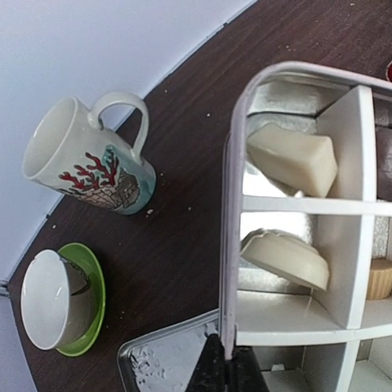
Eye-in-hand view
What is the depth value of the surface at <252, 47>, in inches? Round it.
Around 14 inches.

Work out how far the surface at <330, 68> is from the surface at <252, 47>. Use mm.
Just about 326 millimeters.

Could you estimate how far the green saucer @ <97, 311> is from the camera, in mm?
It's roughly 292 millimeters from the lens.

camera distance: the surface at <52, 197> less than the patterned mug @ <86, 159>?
Nope

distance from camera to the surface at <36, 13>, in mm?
Roughly 275 millimeters.

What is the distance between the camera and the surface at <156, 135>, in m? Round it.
Depth: 0.37 meters.

